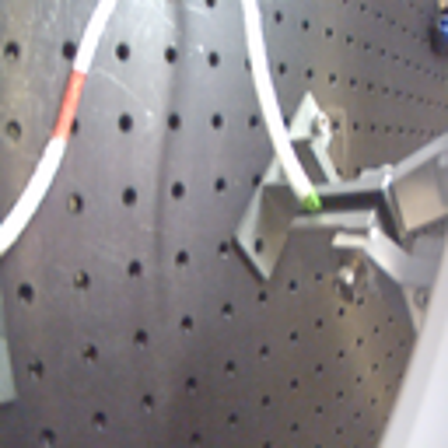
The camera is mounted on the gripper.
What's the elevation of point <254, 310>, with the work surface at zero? about 0.000 m
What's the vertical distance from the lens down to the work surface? about 0.154 m
